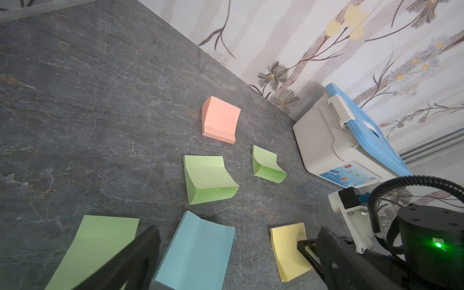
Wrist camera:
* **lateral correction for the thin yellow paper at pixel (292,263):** Right.
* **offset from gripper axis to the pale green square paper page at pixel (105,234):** 5.2 inches left; 2.5 inches down.
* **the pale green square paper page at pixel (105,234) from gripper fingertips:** 6.1 inches.
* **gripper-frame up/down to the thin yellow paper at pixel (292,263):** 9.0 inches down.
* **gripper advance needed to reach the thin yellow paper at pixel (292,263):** 4.3 inches.
